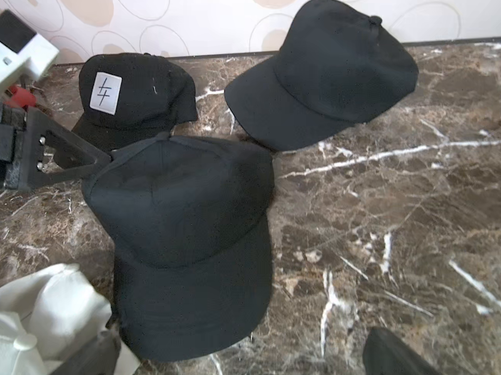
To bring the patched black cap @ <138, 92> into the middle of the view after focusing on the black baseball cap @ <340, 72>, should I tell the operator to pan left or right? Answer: Left
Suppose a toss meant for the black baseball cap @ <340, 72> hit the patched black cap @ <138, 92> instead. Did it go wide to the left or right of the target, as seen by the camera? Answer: Left
